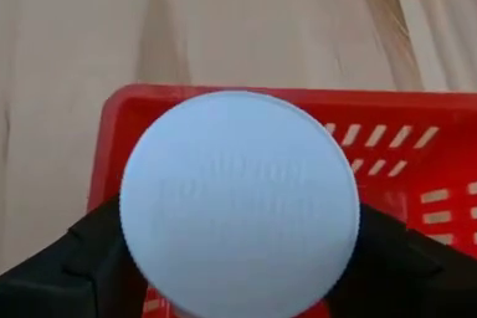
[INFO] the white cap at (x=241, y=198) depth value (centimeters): 7.5
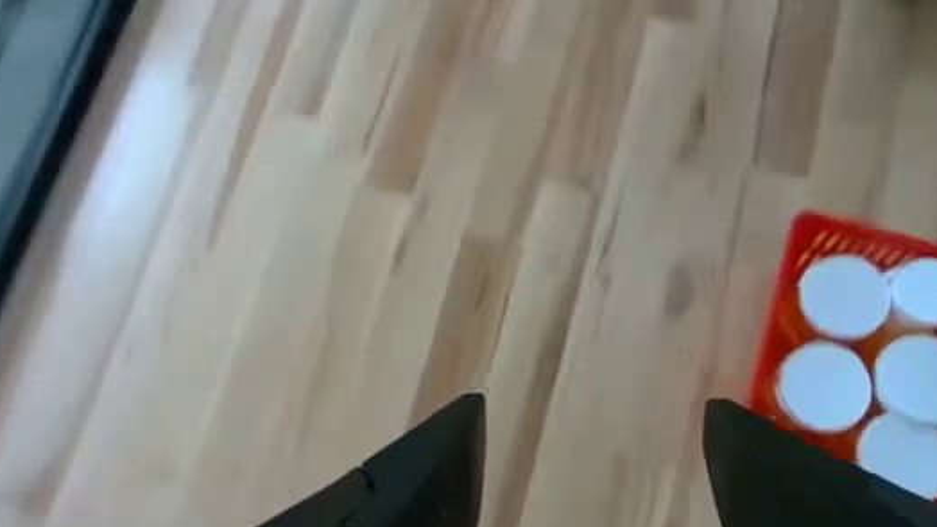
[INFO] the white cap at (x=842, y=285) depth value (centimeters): 31.0
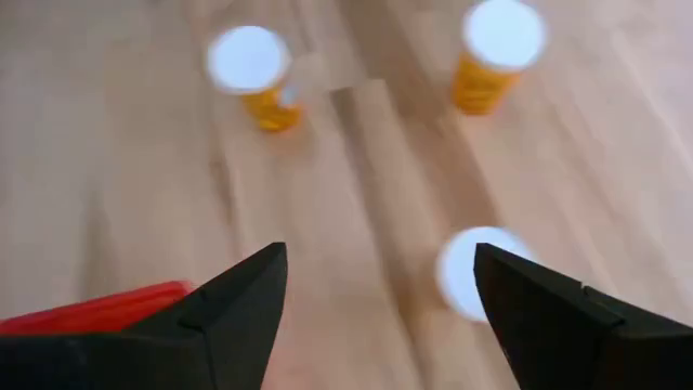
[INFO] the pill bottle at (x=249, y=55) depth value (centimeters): 21.2
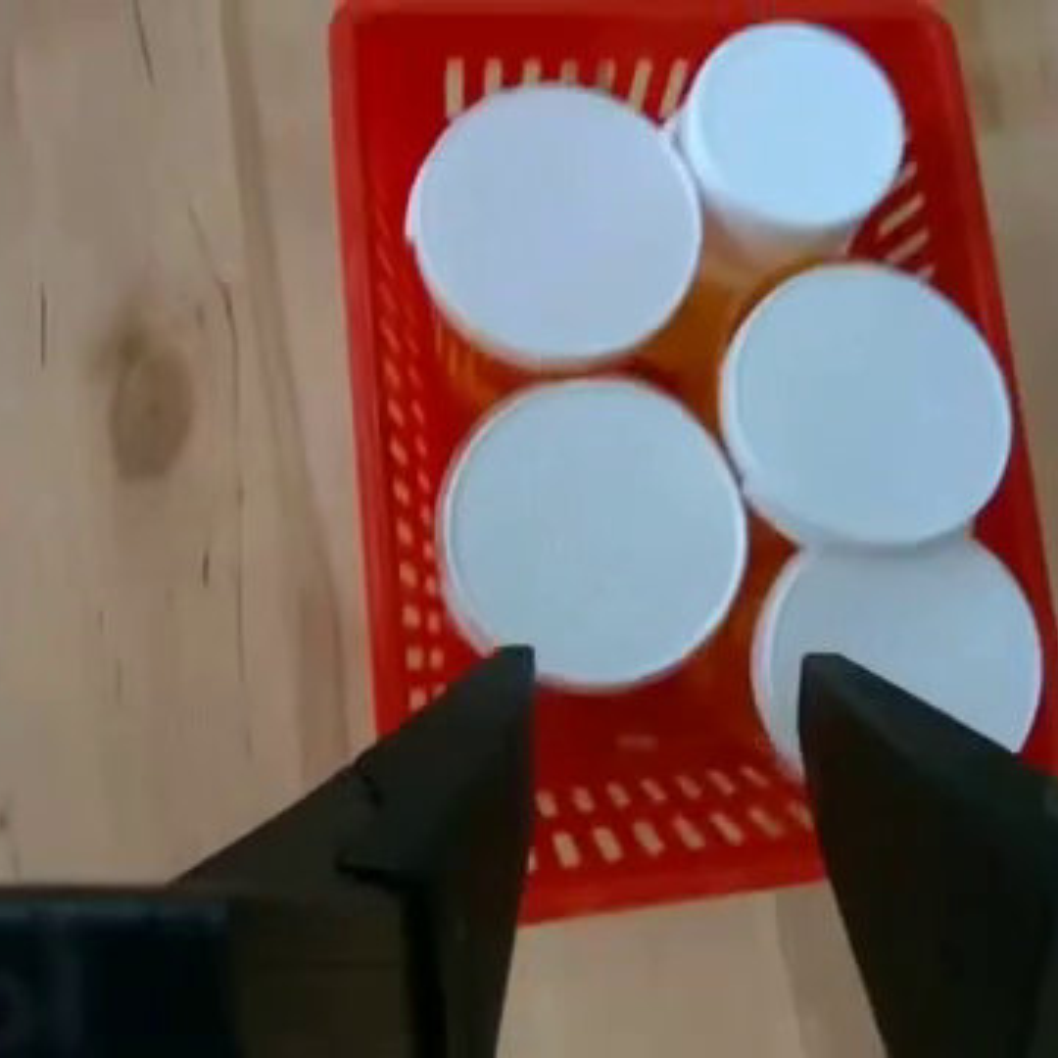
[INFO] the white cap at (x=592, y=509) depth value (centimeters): 13.9
